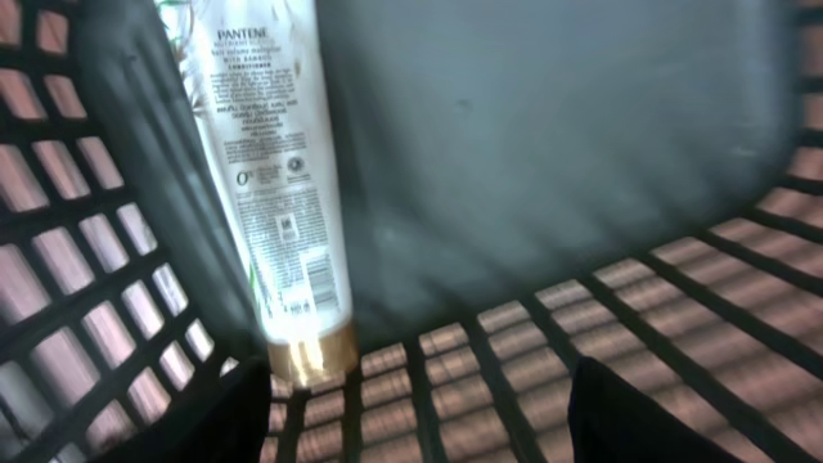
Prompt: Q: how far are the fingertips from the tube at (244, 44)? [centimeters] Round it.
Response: roughly 17 centimeters

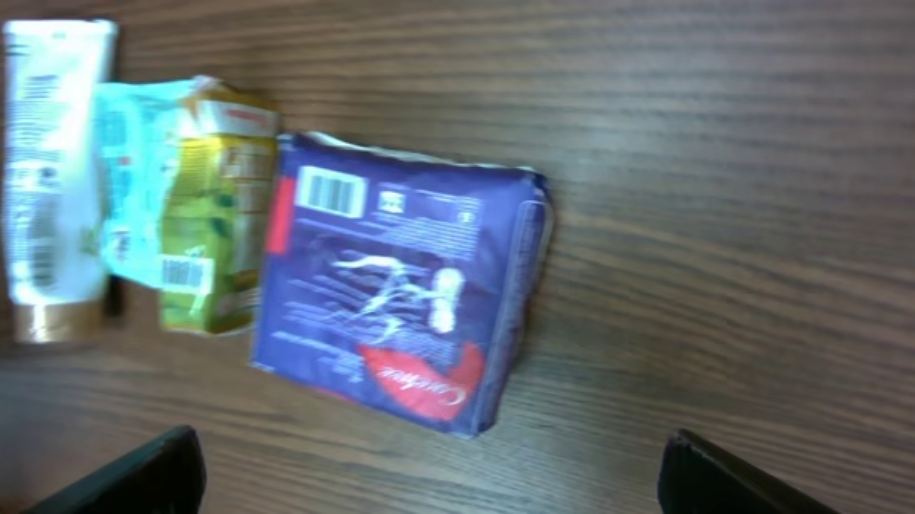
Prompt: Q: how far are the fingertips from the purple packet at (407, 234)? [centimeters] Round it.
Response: roughly 13 centimeters

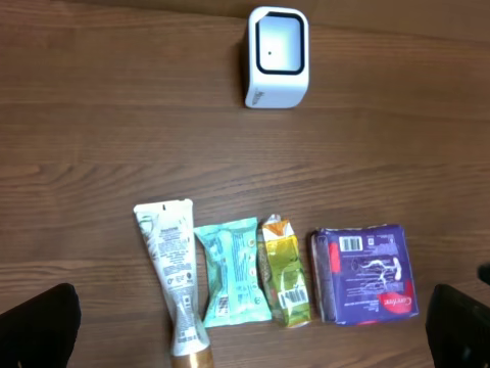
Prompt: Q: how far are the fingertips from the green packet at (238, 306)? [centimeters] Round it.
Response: roughly 35 centimeters

